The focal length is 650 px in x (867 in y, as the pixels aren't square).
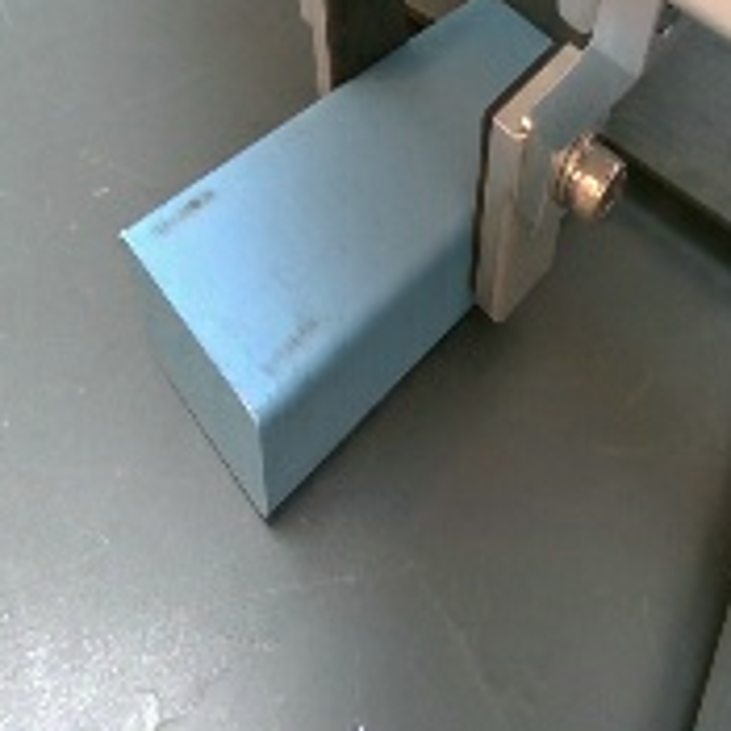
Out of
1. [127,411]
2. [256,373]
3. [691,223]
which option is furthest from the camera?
[691,223]

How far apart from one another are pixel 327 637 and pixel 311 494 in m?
0.020

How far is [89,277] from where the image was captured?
0.466 ft

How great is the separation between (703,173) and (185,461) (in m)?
0.131

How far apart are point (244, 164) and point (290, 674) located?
0.226ft

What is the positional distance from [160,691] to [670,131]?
14.6 cm

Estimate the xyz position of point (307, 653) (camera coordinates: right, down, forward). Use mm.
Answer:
(-10, 37, 114)

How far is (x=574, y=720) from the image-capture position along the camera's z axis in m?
0.113

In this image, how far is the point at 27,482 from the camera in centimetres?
12.2

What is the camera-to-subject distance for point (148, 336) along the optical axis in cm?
12.8

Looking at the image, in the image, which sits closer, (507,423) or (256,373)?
(256,373)

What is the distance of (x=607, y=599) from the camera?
0.122m

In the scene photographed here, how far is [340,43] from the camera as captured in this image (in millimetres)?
136

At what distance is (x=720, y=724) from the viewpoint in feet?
0.337

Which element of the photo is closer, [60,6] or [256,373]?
[256,373]

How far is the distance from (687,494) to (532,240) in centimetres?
5.3

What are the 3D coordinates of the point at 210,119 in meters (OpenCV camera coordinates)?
(-0.039, -0.047, 0.166)

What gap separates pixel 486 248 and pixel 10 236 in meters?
0.103

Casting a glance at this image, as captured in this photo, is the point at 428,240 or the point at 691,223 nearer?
the point at 428,240

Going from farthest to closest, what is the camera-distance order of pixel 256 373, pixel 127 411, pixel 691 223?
pixel 691 223 > pixel 127 411 > pixel 256 373

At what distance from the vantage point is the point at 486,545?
0.409ft

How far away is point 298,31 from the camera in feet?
0.603

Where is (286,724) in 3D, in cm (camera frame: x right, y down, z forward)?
(-1.3, 4.4, 10.9)
